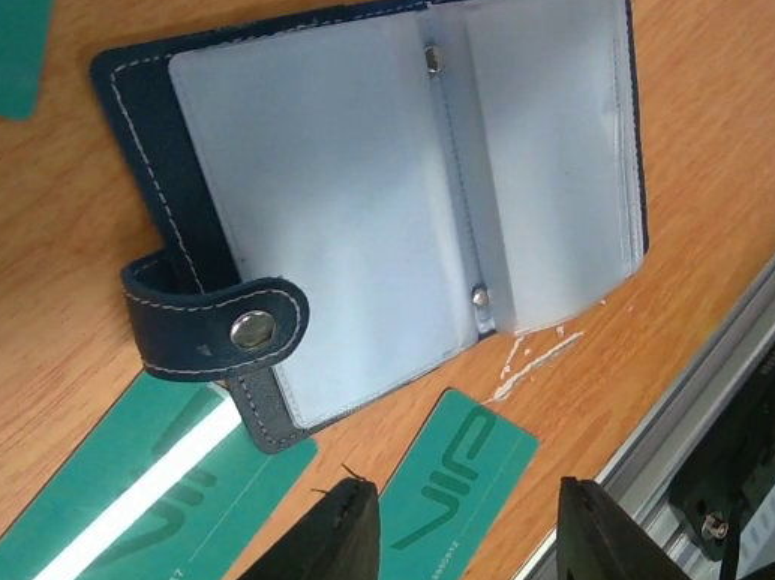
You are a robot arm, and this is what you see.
Counting only the direction the gripper points, the blue VIP card at (457, 475) is ahead of the jaw tips by 9 centimeters.
